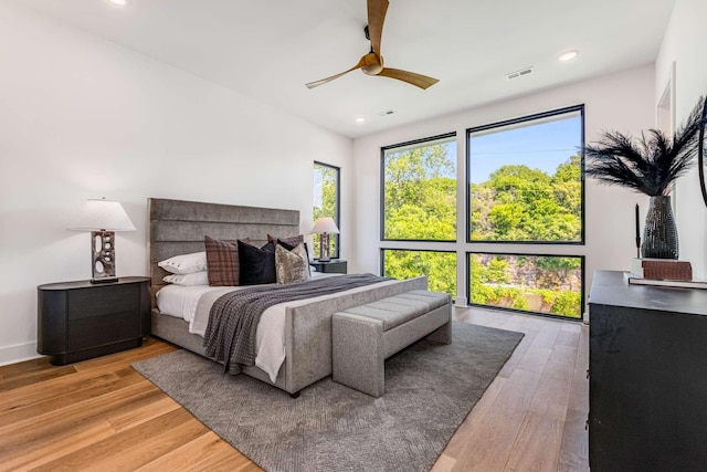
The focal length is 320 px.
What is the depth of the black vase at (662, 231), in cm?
166.2
